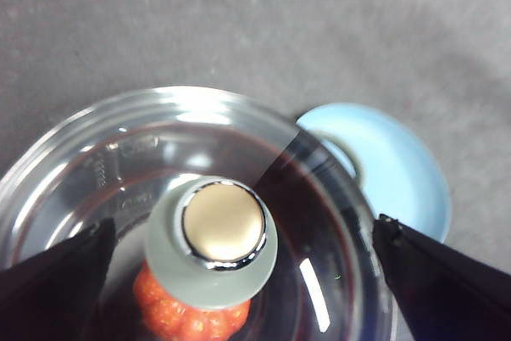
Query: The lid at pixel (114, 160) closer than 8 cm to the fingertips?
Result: No.
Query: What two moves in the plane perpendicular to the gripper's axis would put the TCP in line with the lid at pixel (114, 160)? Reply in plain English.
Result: The gripper should go 9.1 cm left and 2.9 cm down.
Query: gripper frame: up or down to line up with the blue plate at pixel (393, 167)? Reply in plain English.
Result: It's down.
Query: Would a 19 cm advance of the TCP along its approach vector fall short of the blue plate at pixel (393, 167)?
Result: Yes.
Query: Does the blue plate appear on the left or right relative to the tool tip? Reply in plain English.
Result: Right, no doubt.
